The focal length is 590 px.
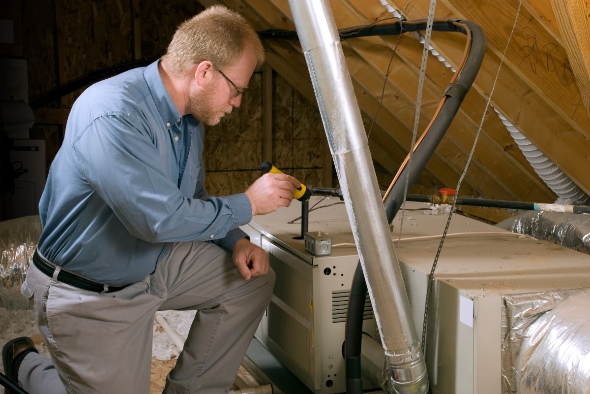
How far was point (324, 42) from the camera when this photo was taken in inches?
41.1

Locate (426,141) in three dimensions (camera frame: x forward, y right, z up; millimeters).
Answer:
(1402, 310, 132)

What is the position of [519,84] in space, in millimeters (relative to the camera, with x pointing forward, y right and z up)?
(1974, 745, 371)

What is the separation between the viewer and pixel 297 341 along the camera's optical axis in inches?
67.6

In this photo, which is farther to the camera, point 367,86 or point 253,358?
point 367,86

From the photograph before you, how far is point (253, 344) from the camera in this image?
2.21 meters

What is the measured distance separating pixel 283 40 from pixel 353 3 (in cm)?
108

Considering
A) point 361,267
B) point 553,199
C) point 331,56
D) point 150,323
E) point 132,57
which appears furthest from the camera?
point 132,57

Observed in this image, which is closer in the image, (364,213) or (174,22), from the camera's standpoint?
(364,213)

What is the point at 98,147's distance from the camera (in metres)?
1.29

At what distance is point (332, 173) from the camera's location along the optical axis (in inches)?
184

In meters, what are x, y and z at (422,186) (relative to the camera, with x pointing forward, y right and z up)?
(3.90, 0.83, 0.07)

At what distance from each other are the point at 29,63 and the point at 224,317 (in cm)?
286

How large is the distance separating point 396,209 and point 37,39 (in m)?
3.24

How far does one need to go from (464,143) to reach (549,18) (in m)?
1.11

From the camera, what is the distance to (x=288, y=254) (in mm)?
1729

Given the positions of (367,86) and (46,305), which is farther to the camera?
(367,86)

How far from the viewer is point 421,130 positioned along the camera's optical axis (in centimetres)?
311

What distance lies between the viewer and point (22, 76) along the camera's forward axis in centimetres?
330

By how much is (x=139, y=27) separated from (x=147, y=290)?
9.49 ft

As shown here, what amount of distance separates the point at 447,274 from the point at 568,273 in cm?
28

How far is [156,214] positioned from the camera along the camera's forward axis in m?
1.30

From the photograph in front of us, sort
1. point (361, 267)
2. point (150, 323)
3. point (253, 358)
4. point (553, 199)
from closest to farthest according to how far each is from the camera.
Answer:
point (361, 267)
point (150, 323)
point (253, 358)
point (553, 199)
